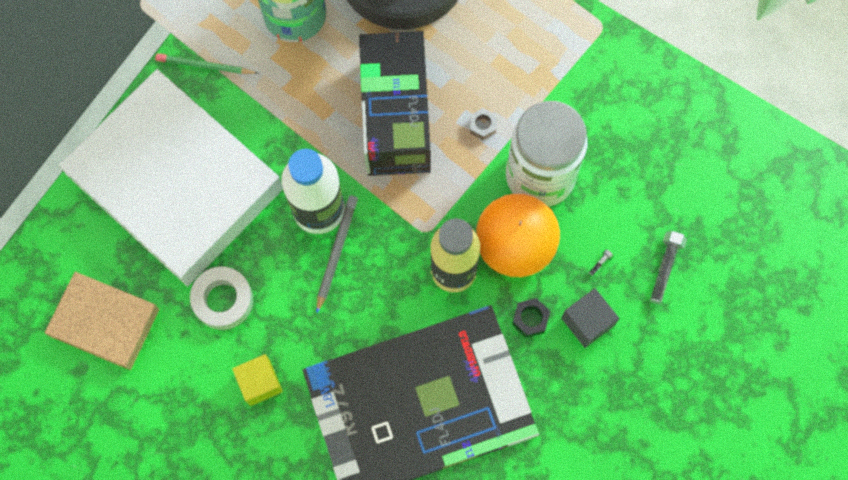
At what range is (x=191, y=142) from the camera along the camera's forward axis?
1261mm

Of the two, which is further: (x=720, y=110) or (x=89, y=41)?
(x=89, y=41)

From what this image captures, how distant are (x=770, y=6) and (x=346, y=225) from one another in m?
0.459

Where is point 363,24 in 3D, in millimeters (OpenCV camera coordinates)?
(-62, -220, 1332)

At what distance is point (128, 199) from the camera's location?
124.6 cm

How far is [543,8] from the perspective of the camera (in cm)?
133.5

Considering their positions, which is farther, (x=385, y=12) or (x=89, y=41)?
(x=89, y=41)

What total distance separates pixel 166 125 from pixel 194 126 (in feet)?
0.089

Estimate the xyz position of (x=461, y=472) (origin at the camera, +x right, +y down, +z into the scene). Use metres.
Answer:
(0.035, 0.216, 1.214)

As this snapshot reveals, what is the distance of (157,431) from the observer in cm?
122.6

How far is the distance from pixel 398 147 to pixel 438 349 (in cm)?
19.3

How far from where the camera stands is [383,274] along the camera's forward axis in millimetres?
1264

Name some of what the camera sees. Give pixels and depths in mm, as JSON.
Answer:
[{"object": "bottle", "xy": [454, 255], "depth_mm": 1154}]

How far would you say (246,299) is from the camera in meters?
1.239

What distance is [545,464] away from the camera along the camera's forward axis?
1.215 metres

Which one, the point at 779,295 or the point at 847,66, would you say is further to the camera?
the point at 847,66

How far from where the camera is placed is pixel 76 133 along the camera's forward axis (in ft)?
6.829

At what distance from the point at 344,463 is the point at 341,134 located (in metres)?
0.326
